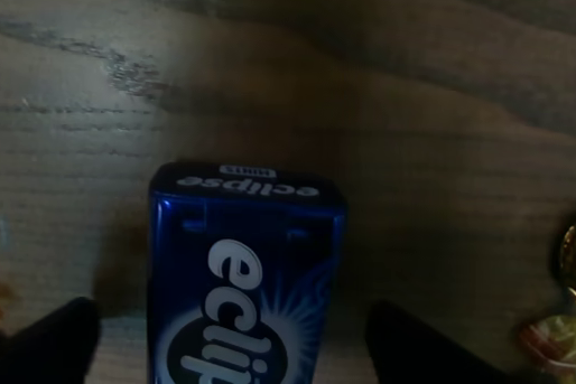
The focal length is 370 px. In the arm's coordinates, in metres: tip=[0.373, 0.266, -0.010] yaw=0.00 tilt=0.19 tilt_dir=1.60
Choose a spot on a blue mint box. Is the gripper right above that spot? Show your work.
Blue mint box: at (243, 260)
Where the gripper would land: (240, 294)
Error right in the picture: about 0.001 m
Error up in the picture: about 0.024 m
Picture right, in the arm's axes = (cos(yaw), sin(yaw)) = (cos(0.00), sin(0.00)) = (1.000, 0.000)
Picture up, in the arm's axes = (-sin(yaw), cos(yaw)) = (0.000, 1.000)
Move = error right * picture right + error up * picture up = 0.001 * (1.000, 0.000) + 0.024 * (0.000, 1.000) = (0.001, 0.024) m
New position = tip + move = (0.373, 0.266) + (0.001, 0.024) = (0.374, 0.290) m
Distance to move = sqrt(0.001^2 + 0.024^2) = 0.024 m
Lined up (within 0.02 m)? 0.024 >= 0.02, so no
